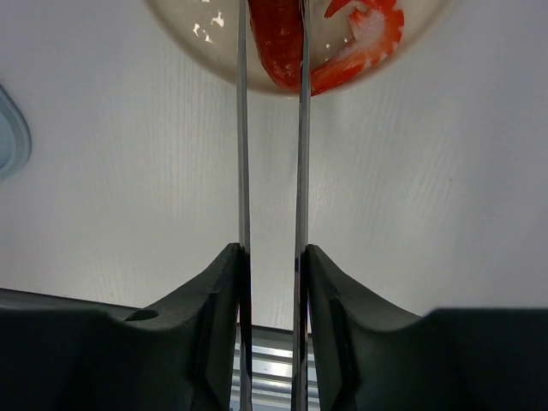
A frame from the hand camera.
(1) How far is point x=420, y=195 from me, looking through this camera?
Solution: 10.1 in
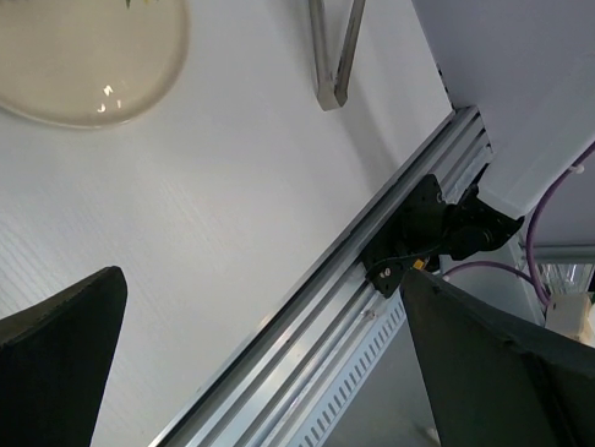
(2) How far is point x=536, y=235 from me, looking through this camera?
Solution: 36.2 in
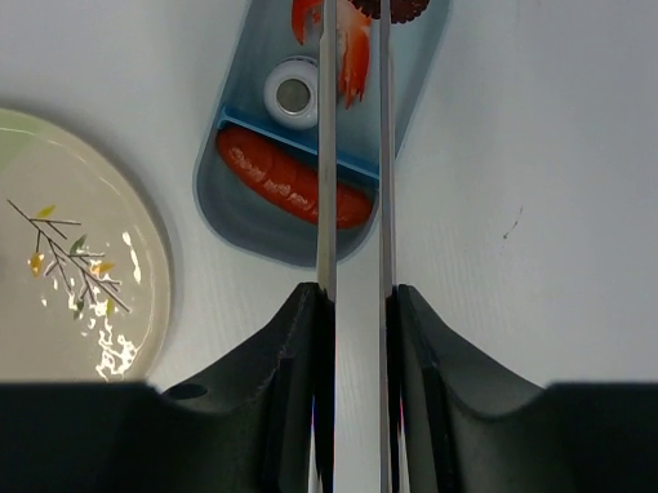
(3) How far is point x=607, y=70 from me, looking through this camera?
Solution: 12.0 in
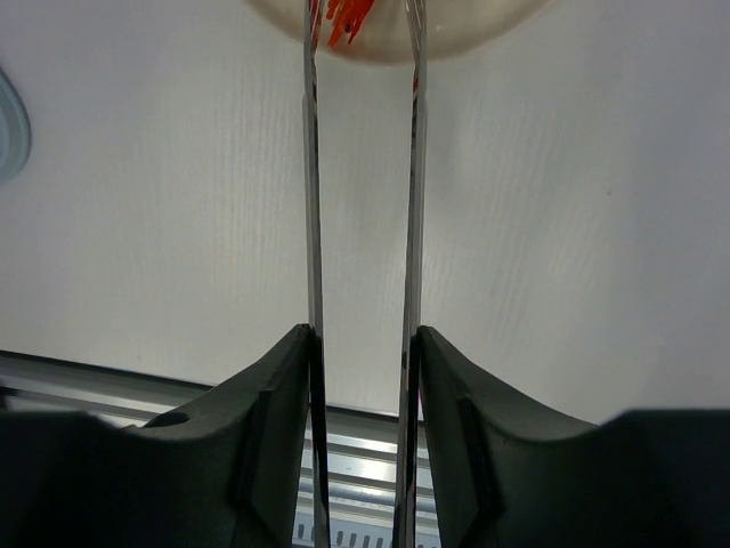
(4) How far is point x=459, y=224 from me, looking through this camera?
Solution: 10.0 in
